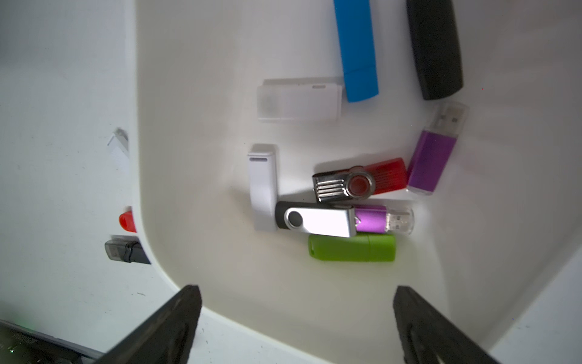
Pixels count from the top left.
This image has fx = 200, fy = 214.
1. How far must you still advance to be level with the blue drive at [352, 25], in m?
0.065 m along the approach axis.
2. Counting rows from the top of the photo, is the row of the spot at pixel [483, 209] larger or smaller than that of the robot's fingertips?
The row number is smaller for the spot at pixel [483, 209].
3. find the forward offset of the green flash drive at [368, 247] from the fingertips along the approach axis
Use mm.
42 mm or so.
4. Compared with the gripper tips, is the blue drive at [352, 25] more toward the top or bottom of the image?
The blue drive at [352, 25] is closer to the top edge than the gripper tips.
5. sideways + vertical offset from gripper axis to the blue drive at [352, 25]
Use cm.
You'd move 3.1 cm to the right and 10.8 cm up.
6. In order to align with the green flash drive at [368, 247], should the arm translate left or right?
Right!
